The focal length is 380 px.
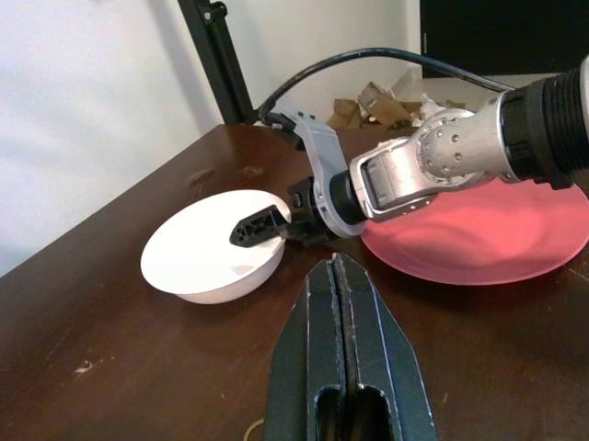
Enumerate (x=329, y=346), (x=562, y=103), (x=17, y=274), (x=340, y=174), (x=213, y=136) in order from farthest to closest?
(x=213, y=136), (x=17, y=274), (x=340, y=174), (x=562, y=103), (x=329, y=346)

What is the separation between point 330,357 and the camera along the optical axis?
0.069 meters

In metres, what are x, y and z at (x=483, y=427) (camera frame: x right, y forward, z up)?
(0.112, 0.221, -0.126)

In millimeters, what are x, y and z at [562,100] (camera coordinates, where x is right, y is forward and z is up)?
(148, 204, 66)

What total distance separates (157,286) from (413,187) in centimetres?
24.7

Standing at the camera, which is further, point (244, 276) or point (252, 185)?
point (252, 185)

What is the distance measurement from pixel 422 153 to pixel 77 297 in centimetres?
40.3

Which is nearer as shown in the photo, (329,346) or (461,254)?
(329,346)

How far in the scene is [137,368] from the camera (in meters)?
0.320

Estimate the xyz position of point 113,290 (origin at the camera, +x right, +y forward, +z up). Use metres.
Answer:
(-0.208, 0.417, -0.081)

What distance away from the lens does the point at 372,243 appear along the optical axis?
0.347m

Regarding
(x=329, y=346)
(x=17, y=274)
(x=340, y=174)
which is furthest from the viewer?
(x=17, y=274)

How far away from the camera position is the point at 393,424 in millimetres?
60

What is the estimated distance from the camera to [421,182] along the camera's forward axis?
10.79 inches

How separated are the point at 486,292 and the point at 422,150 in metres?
0.126

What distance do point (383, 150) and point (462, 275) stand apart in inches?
4.80

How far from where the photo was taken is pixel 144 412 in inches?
11.23

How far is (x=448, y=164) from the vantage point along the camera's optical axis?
25.3 centimetres

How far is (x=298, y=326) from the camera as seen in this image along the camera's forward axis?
0.255 ft

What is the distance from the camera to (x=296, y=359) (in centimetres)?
7.0

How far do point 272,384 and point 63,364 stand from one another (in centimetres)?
36.5

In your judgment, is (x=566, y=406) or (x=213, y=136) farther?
(x=213, y=136)

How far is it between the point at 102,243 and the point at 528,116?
0.511m
